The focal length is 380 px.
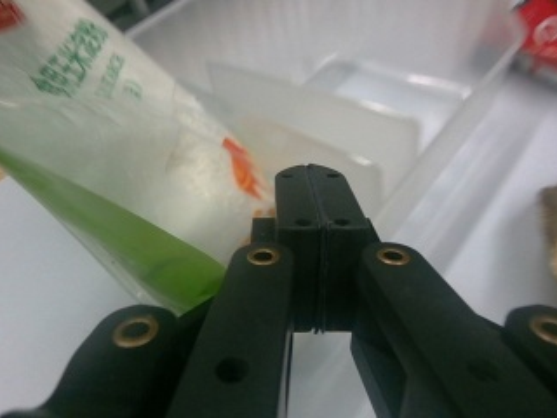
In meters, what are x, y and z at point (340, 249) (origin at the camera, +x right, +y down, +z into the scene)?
(0.014, 0.009, 0.083)

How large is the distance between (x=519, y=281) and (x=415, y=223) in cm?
5.3

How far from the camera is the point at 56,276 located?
21.9 centimetres

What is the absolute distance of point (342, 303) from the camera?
87mm

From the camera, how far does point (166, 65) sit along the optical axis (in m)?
0.197

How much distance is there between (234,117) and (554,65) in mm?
194

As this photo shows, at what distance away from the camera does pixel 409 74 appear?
26.9 centimetres

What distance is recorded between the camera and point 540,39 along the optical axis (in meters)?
0.226

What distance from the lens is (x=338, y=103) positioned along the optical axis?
16.9cm

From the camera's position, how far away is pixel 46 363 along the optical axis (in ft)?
0.613

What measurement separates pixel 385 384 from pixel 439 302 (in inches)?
0.81

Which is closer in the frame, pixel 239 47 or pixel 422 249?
pixel 422 249

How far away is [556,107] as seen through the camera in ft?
0.756

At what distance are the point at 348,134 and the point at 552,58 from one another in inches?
5.80

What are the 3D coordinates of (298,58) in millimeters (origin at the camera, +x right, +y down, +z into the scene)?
(15, -110, 276)

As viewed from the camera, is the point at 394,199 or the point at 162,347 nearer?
the point at 162,347

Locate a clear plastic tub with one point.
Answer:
(453, 122)

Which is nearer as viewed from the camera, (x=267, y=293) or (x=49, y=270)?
(x=267, y=293)
